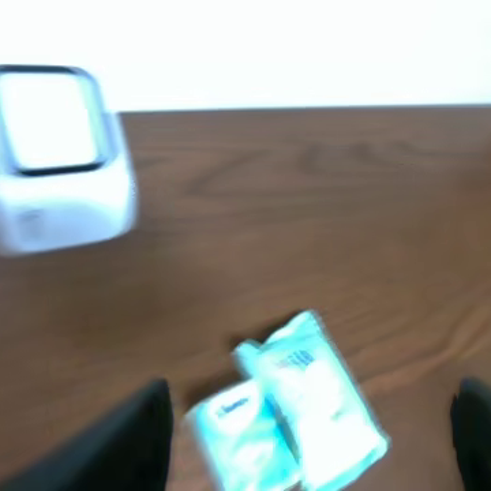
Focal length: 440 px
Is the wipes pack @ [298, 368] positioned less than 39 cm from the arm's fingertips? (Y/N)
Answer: Y
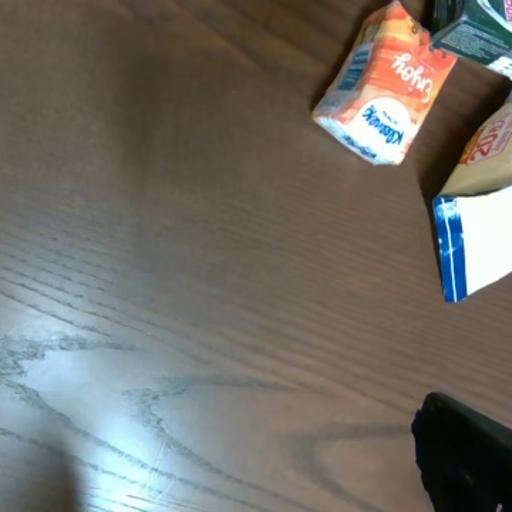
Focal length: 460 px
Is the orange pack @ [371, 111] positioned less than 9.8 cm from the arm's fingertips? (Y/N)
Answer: N
